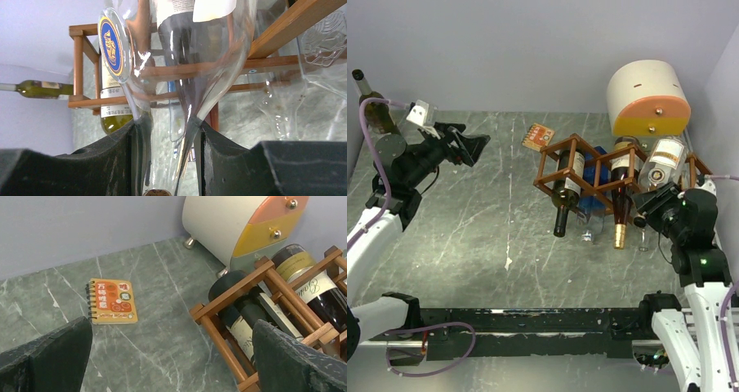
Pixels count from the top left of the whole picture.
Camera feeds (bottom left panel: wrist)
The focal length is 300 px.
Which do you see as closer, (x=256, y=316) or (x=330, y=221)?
(x=256, y=316)

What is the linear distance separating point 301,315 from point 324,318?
14.2cm

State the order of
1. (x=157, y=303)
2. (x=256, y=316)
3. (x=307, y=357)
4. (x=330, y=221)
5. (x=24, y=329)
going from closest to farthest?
(x=307, y=357)
(x=256, y=316)
(x=24, y=329)
(x=157, y=303)
(x=330, y=221)

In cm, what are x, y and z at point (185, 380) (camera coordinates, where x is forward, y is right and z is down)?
(49.3, 2.0, 14.2)

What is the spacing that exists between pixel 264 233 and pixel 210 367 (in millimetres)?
297

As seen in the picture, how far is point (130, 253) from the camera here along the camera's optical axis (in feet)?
2.212

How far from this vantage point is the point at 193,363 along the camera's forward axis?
51.8cm

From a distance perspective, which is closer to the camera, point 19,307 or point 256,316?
point 256,316

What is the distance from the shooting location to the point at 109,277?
604 millimetres

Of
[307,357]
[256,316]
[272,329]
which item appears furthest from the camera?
[256,316]

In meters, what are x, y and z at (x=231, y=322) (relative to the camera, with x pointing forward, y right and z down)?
(0.403, 0.078, 0.039)

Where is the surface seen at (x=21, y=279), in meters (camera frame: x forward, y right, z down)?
(0.545, -0.276, -0.026)

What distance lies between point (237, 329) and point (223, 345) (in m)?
0.046

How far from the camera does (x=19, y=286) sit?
53.3cm

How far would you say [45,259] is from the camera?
565 mm

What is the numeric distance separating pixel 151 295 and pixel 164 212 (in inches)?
8.04

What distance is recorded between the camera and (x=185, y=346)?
0.537m

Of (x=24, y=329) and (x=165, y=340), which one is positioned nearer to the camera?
(x=24, y=329)

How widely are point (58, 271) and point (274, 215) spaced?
0.437m

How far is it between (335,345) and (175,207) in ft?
1.551

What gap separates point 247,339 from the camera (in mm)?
380

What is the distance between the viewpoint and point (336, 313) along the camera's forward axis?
17.69 inches

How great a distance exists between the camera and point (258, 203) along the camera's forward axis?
0.536m
